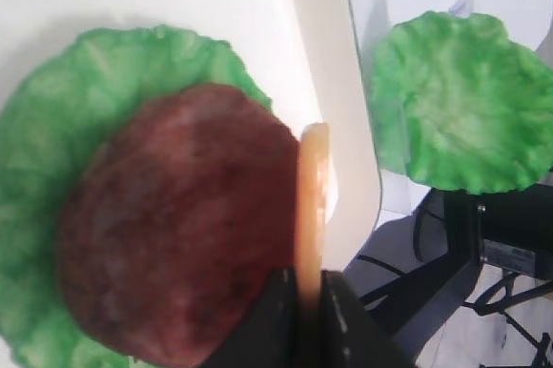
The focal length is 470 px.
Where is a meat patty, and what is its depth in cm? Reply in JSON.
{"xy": [175, 226], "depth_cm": 13.3}
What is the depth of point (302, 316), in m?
0.103
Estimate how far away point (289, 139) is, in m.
0.158
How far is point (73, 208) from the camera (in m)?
0.123
